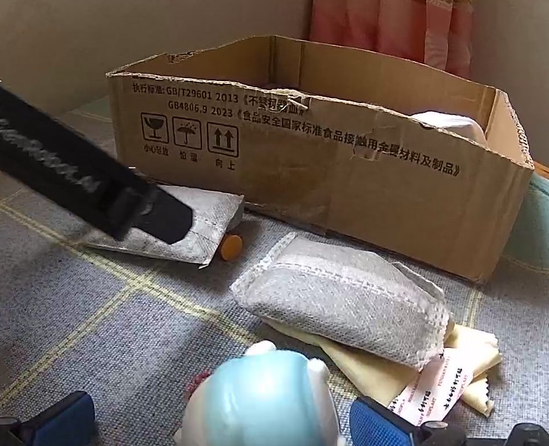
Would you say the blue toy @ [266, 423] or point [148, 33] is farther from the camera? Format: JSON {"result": "point [148, 33]"}
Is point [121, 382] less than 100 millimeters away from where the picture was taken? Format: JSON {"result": false}
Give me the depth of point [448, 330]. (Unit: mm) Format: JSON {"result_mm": 175}
